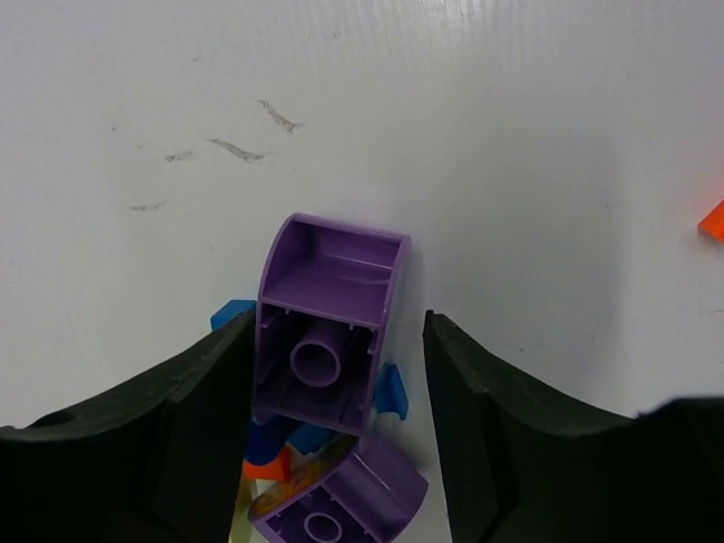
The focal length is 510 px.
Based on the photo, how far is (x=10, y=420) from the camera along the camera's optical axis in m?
0.221

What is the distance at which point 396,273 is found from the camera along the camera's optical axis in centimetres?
12.4

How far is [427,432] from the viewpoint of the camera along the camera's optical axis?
17.4cm

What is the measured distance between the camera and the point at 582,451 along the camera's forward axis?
47 mm

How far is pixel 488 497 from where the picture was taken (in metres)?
0.081

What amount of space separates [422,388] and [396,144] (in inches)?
3.14

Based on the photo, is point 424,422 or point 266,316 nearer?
point 266,316

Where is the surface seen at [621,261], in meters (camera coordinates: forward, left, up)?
(0.140, -0.072, 0.003)

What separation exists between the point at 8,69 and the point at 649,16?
0.190 m

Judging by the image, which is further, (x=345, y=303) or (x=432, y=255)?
(x=432, y=255)

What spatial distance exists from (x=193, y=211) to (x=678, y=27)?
0.144 meters

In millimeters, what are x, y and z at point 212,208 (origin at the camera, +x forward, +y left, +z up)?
(164, 48, 20)

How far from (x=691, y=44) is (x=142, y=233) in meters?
0.168

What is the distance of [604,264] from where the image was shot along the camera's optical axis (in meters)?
0.142

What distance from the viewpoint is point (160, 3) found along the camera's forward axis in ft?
0.476

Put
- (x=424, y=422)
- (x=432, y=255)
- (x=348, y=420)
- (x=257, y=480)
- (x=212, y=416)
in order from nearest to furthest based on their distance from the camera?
(x=212, y=416)
(x=348, y=420)
(x=432, y=255)
(x=424, y=422)
(x=257, y=480)

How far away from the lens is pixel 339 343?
0.125 metres

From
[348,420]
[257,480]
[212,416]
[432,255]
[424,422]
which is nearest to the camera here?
[212,416]

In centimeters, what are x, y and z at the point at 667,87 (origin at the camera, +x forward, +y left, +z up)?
(12.4, -7.6, 4.6)

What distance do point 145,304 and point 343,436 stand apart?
8.5 cm

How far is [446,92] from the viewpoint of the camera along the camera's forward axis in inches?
5.34

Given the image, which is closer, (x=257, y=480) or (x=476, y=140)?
(x=476, y=140)

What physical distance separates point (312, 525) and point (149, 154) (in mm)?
135
